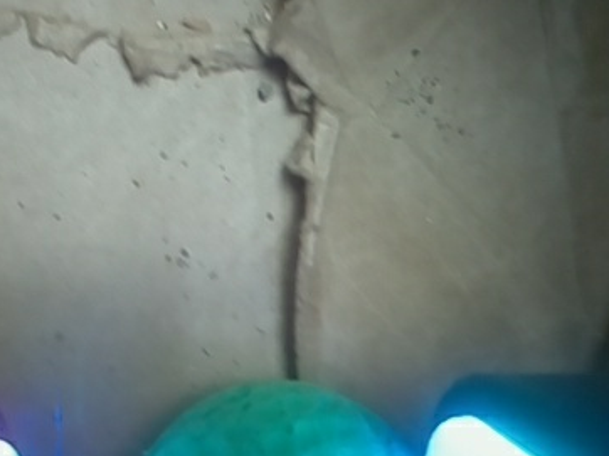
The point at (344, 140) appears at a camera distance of 8.9 centimeters.
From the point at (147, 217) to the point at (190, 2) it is 3.3 centimeters.
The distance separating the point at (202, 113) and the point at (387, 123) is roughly 3.0 centimeters.
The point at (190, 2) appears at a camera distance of 8.0 centimeters.
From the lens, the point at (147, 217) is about 7.6 centimeters away.
